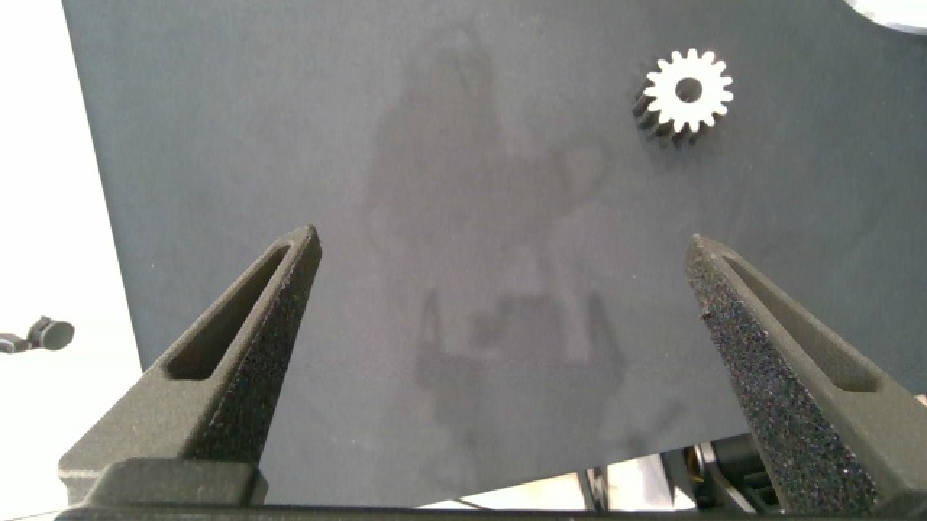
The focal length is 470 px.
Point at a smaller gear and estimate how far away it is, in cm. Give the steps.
Location: (684, 99)
Edge pixels: (658, 71), (713, 125)
Apparent span = sqrt((713 - 658)^2 + (125 - 71)^2) = 77 px
True span: about 4.6 cm
Depth = focal length * true span / apparent span = 470 * 4.6 / 77 = 28.1 cm
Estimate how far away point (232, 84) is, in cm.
34.2
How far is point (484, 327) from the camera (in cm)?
31.7
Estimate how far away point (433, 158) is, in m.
0.33
